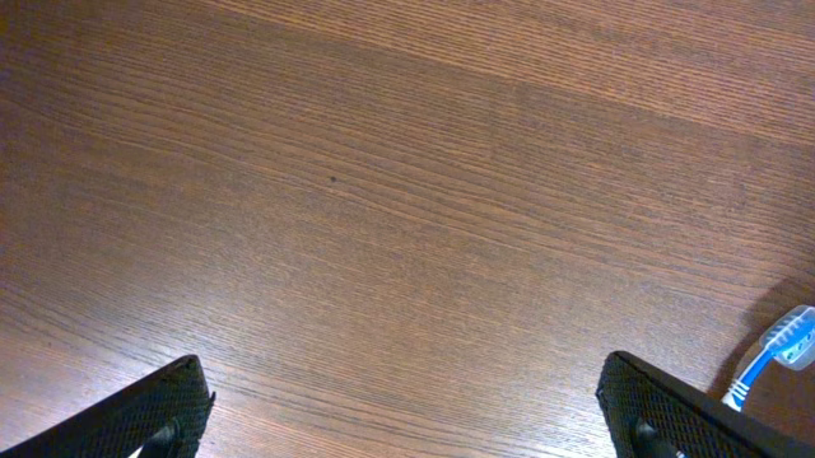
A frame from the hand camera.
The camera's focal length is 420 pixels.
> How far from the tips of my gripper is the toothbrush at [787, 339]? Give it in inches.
11.0
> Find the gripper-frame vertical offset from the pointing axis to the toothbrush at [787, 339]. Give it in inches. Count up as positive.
-3.8
